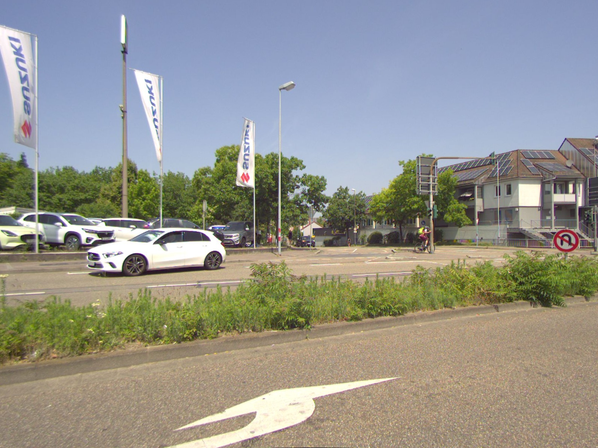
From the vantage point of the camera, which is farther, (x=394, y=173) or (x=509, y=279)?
(x=394, y=173)

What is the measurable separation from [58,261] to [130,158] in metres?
56.5

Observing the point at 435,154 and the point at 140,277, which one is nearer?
the point at 140,277

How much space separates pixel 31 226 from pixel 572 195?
4949 centimetres

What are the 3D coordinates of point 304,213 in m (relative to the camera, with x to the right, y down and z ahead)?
(0.50, -0.81, 29.94)

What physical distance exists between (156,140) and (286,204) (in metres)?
15.1

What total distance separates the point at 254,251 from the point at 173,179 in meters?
63.5

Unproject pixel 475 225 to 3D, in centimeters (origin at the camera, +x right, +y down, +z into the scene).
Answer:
(2240, 17, 4572)

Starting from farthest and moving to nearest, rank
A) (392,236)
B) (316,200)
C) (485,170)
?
(392,236) → (485,170) → (316,200)

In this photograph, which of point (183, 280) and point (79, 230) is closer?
point (183, 280)

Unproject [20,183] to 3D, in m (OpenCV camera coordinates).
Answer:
(-44.24, -6.25, 60.50)

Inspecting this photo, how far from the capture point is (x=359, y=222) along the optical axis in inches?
2987

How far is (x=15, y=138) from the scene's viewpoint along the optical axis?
518 inches

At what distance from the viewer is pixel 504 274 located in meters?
7.46

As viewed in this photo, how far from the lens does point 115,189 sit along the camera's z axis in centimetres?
6176

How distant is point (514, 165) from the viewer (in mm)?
43077

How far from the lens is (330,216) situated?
70.5 metres

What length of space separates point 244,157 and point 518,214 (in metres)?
34.6

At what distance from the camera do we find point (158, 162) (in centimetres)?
1717

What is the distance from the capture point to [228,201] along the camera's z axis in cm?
4011

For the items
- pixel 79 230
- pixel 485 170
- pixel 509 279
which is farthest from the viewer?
pixel 485 170

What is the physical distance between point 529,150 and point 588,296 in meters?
44.0

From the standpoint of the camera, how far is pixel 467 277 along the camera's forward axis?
7.98 meters
